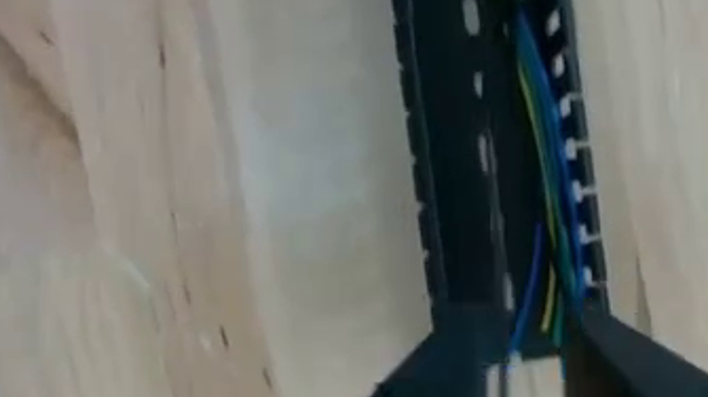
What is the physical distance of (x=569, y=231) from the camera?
9.55 inches

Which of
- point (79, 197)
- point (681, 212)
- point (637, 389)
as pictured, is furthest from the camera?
point (79, 197)

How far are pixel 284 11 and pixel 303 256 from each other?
0.286 feet

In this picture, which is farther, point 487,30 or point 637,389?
point 487,30

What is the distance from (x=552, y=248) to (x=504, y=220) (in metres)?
0.021

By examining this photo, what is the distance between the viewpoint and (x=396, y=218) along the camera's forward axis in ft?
0.818

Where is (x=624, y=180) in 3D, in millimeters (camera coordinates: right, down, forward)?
(99, -7, 241)

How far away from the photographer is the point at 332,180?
0.252 meters

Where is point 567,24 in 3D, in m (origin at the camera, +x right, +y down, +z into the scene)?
(0.077, -0.063, 0.241)

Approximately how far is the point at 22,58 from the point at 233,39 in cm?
7.2

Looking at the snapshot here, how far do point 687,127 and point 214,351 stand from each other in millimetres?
190

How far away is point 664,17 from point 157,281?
20.6cm

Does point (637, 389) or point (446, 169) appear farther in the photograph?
point (446, 169)

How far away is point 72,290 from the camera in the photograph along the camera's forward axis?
0.852 ft

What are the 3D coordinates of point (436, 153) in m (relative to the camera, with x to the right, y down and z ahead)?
(0.030, -0.016, 0.248)

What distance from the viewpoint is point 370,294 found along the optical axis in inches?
9.83

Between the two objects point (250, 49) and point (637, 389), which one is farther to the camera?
point (250, 49)

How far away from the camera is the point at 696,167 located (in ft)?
0.781

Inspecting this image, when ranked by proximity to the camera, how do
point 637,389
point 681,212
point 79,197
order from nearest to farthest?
point 637,389
point 681,212
point 79,197

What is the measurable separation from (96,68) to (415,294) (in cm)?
13.6

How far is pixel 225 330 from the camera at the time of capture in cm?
25.4

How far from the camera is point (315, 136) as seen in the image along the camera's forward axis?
252mm

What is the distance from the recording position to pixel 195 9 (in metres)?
0.257
